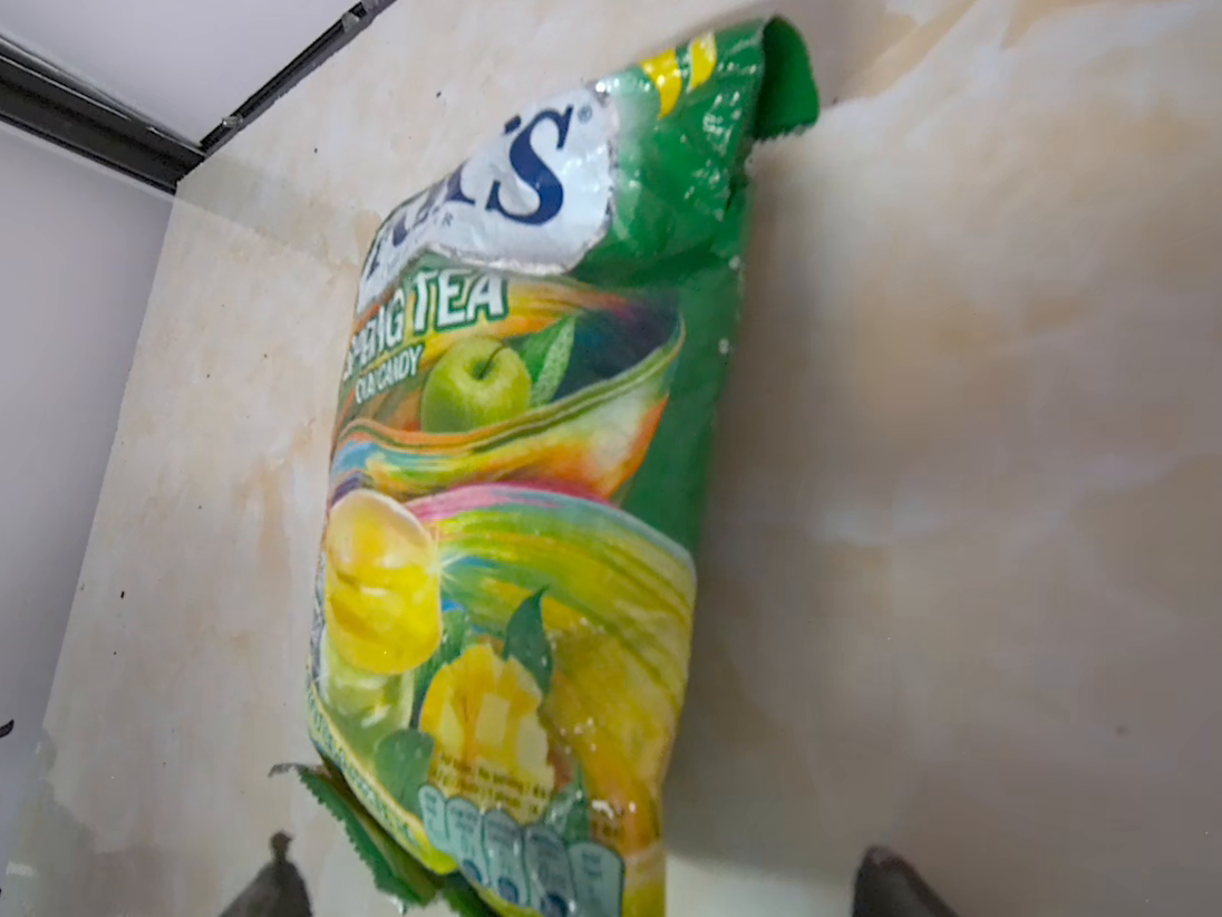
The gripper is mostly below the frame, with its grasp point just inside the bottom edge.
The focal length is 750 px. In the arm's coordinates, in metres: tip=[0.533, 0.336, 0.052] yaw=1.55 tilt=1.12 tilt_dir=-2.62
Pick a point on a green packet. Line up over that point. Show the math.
Green packet: at (551, 280)
Where the gripper would land: (573, 893)
Offset right in the picture ≈ 0.003 m
Offset up in the picture ≈ 0.082 m
Picture right, in the arm's axes = (cos(yaw), sin(yaw)) = (cos(1.55), sin(1.55)) = (0.021, 1.000)
Picture up, in the arm's axes = (-sin(yaw), cos(yaw)) = (-1.000, 0.021)
Move = offset right * picture right + offset up * picture up = 0.003 * (0.021, 1.000) + 0.082 * (-1.000, 0.021) = (-0.082, 0.005) m
Target = tip + move = (0.533, 0.336) + (-0.082, 0.005) = (0.451, 0.341) m
Distance to move = sqrt((-0.082)^2 + 0.005^2) = 0.082 m
Lined up already (within 0.02 m)? 0.082 >= 0.02, so no
